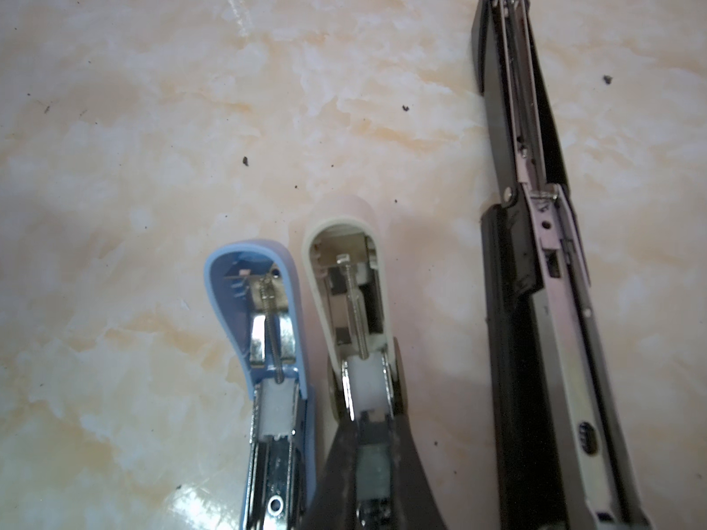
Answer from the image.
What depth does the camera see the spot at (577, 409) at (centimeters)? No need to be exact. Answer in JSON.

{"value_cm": 9}

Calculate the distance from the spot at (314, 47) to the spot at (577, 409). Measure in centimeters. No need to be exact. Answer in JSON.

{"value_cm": 24}

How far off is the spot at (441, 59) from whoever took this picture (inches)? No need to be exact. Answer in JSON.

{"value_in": 7}

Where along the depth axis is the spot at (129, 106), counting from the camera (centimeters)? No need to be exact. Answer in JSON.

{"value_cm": 20}

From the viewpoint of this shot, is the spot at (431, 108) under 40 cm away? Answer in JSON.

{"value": true}

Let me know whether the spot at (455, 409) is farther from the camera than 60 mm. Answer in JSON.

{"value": true}

